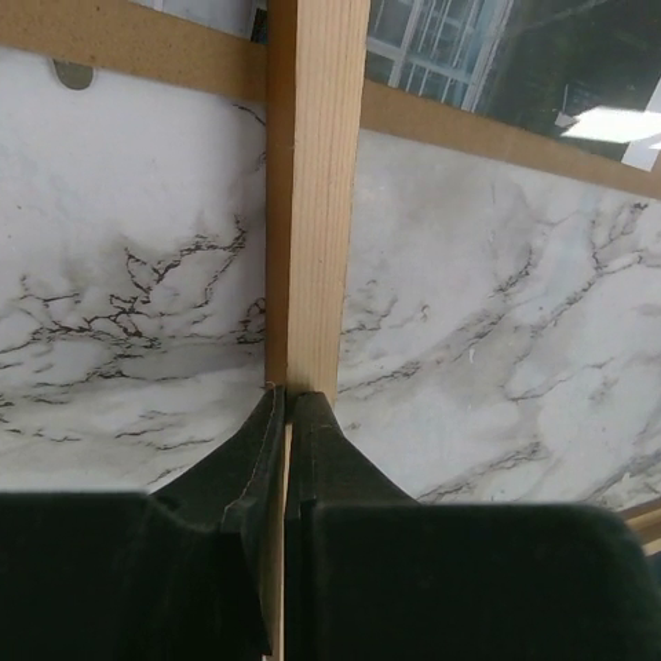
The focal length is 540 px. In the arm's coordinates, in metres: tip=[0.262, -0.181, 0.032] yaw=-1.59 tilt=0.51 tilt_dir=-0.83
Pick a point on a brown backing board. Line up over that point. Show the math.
Brown backing board: at (117, 35)
Going straight down, the gripper lands at: (272, 365)
Error right in the image ≈ -0.029 m
Error up in the image ≈ 0.089 m
Image right, in the arm's axes = (cos(yaw), sin(yaw)) = (cos(-1.59), sin(-1.59)) = (-0.019, -1.000)
Image up, in the arm's axes = (-sin(yaw), cos(yaw)) = (1.000, -0.019)
Move = error right × image right + error up × image up = -0.029 × (-0.019, -1.000) + 0.089 × (1.000, -0.019) = (0.090, 0.027) m
New position = tip + move = (0.262, -0.181) + (0.090, 0.027) = (0.352, -0.154) m
Length of the move = √(0.090² + 0.027²) = 0.094 m
Lined up before moving (within 0.02 m)? 0.094 ≥ 0.02, so no
